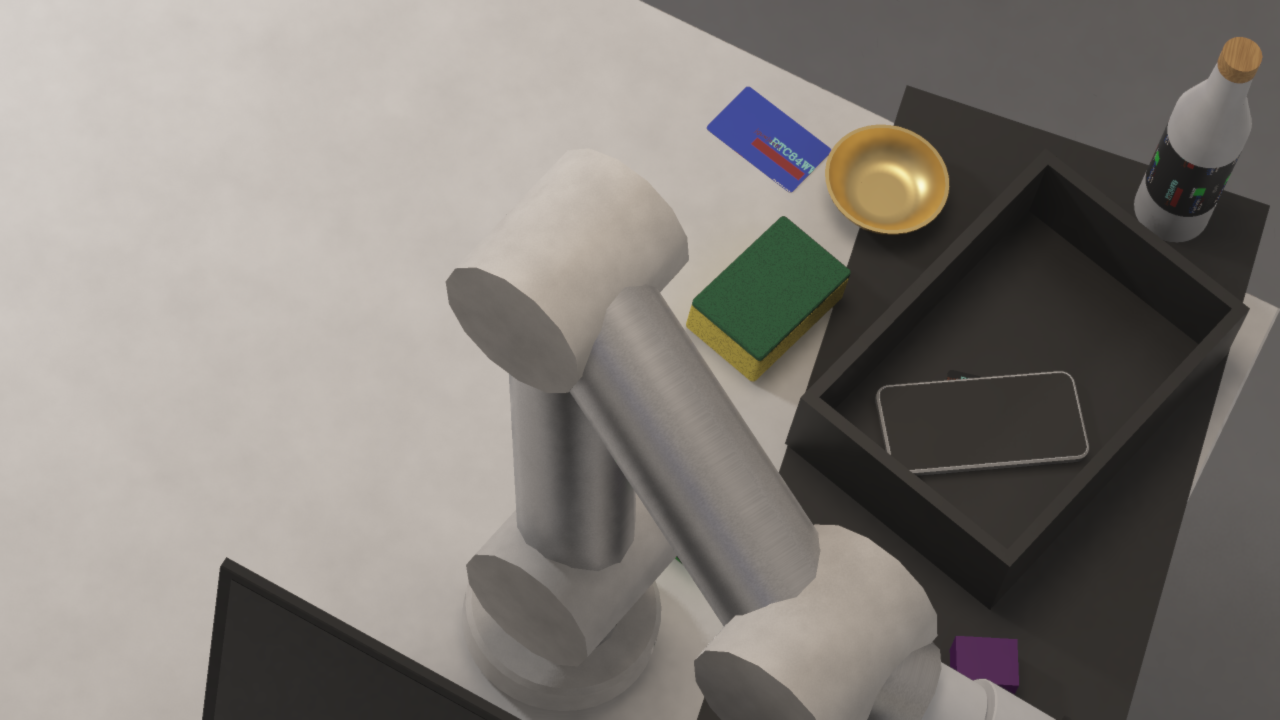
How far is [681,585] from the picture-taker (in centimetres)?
348.6

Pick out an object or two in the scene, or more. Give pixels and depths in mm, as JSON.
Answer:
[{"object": "sponge", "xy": [767, 298], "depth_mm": 3563}, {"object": "card", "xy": [769, 139], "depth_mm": 3676}]

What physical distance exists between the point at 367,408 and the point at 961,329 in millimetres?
463

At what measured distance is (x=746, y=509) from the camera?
3.008 meters

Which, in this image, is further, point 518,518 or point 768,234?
point 768,234

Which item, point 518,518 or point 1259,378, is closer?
point 518,518

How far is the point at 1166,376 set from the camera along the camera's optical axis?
3619 mm

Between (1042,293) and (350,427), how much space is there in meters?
0.551

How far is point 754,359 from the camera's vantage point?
3.545 metres

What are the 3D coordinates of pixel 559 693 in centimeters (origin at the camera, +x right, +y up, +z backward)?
(-5.8, -24.0, -339.7)

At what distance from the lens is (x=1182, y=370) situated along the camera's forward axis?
3.540 m

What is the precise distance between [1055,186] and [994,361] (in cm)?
14.4

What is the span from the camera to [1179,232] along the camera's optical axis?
12.031 ft

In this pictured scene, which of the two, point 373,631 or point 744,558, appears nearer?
point 744,558

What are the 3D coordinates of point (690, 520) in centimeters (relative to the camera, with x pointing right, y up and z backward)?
(3.2, -10.3, -301.4)

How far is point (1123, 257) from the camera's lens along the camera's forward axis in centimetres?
362.6

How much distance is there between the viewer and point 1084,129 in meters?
4.728

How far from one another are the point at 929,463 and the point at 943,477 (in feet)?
0.054
